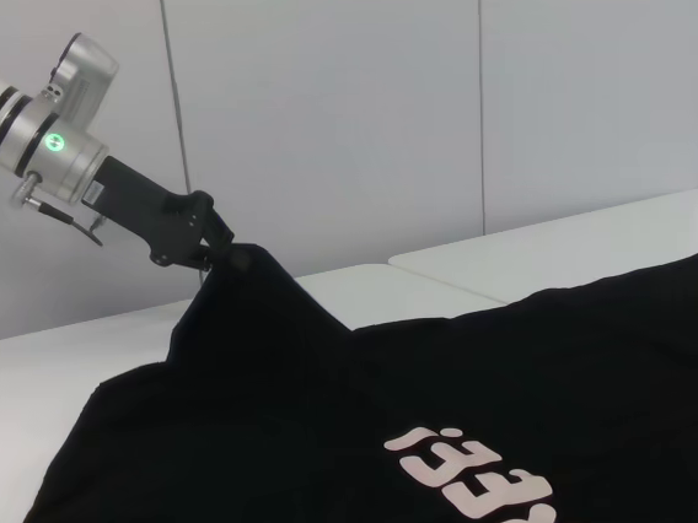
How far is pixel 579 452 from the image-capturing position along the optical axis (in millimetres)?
427

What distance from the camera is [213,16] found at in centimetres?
81.4

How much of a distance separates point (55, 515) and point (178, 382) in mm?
159

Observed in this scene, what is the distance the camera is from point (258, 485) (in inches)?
16.22

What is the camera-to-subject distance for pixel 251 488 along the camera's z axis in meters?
0.410

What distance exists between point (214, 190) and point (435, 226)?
11.95 inches

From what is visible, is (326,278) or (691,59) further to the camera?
(691,59)

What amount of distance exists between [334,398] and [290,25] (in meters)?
0.498

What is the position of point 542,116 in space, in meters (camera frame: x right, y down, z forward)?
(0.262, -0.197, 1.020)

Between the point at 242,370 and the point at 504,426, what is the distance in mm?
203

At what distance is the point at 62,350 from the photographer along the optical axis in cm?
67.7

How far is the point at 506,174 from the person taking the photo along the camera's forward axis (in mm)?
1019

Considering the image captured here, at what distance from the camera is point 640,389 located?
1.649 feet

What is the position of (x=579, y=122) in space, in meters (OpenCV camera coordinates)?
(0.320, -0.194, 1.047)

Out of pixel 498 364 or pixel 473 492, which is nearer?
pixel 473 492

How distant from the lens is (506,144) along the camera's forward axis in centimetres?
100.7

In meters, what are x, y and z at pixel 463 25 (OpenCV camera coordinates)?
(0.143, -0.294, 0.938)

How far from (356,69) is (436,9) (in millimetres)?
127

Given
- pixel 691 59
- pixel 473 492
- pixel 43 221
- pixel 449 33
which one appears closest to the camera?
pixel 473 492

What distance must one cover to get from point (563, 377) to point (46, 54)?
23.07 inches

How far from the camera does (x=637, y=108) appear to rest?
1.081 metres

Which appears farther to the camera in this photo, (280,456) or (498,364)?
(498,364)

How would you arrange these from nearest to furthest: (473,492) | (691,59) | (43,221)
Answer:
(473,492) < (43,221) < (691,59)
